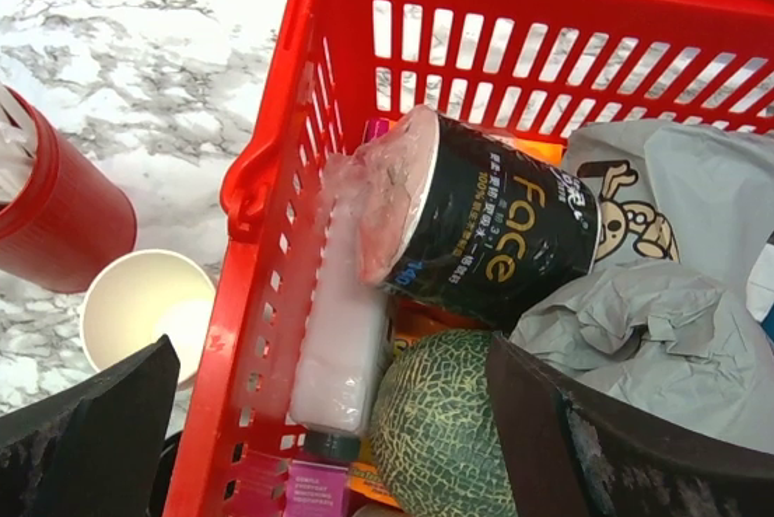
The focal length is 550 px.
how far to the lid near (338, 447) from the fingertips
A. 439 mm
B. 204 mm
B

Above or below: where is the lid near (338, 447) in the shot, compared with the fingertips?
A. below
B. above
A

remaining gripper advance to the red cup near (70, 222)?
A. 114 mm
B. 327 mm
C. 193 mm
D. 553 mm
C

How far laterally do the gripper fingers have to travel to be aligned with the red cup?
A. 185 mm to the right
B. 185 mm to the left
B

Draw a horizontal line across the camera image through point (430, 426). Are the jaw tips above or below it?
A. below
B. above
B

